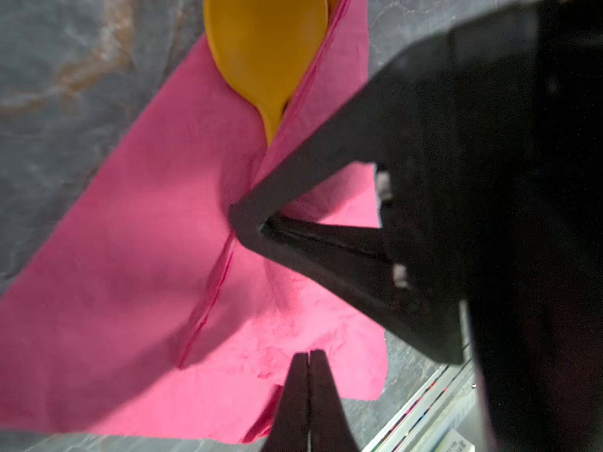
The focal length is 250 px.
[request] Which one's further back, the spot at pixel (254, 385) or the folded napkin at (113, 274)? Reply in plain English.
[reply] Probably the spot at pixel (254, 385).
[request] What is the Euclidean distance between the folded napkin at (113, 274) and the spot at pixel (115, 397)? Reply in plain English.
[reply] My estimate is 4.3 cm.
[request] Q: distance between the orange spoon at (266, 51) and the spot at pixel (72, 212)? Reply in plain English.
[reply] Somewhere around 7.8 cm.
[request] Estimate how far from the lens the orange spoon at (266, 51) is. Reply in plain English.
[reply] Maybe 8.9 cm.
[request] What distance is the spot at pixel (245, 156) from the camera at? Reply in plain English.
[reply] Its depth is about 9.7 cm.
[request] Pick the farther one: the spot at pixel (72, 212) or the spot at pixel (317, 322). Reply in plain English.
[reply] The spot at pixel (317, 322).
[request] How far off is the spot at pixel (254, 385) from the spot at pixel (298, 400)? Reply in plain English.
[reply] Just about 6.4 cm.
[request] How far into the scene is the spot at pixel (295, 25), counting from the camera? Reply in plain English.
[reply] It's roughly 9.1 cm from the lens.
